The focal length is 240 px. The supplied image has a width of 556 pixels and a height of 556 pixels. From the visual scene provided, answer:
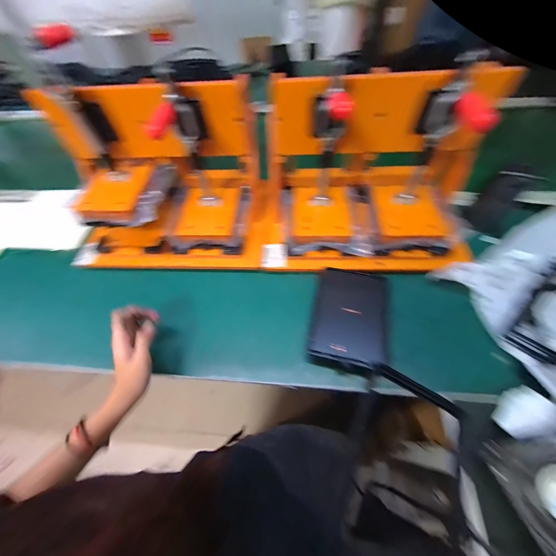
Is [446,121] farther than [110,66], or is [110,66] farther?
[110,66]

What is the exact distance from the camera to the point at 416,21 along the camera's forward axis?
1.333 m

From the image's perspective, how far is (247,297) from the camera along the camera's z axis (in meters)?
0.443

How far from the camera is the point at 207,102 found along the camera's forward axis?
1.214ft

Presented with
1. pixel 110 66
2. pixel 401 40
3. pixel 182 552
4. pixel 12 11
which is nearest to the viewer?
pixel 182 552

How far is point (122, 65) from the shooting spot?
835 millimetres

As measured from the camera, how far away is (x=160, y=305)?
498 millimetres

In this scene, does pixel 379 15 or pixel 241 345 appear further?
pixel 379 15

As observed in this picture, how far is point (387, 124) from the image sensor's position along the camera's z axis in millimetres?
388

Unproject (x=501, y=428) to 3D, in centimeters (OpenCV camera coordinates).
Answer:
(27.6, 18.6, 30.1)

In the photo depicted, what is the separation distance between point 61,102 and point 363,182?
52.1 cm

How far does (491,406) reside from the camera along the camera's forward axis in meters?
0.323

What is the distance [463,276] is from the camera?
41.7cm

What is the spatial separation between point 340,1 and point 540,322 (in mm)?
1891

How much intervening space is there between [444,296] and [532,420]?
0.660 feet

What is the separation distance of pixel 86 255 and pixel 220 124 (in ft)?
1.241

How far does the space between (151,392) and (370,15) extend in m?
2.377

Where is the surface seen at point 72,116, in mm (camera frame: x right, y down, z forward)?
(-318, -249, 376)

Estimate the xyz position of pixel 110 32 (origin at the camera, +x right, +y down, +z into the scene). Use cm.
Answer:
(-25.4, -37.2, 36.8)

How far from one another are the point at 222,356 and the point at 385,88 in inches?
18.59

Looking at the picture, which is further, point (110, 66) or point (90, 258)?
point (110, 66)

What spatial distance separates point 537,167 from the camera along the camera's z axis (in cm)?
115.2

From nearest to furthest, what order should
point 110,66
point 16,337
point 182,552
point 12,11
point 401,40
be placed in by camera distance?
point 182,552, point 12,11, point 16,337, point 110,66, point 401,40
